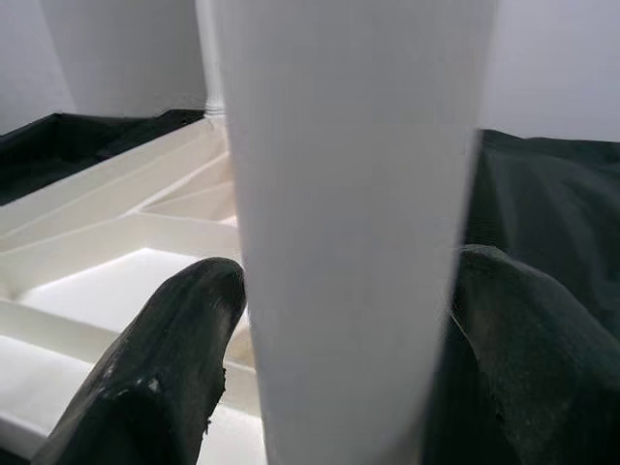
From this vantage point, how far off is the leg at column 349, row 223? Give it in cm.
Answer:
~6.1 centimetres
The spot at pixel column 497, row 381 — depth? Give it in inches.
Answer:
~2.8 inches
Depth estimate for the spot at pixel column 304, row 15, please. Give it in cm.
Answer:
~5.6 centimetres
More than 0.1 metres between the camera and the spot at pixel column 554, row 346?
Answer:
No
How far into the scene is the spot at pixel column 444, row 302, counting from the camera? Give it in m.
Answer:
~0.075 metres
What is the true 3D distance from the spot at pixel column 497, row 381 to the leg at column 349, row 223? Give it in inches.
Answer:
~1.6 inches
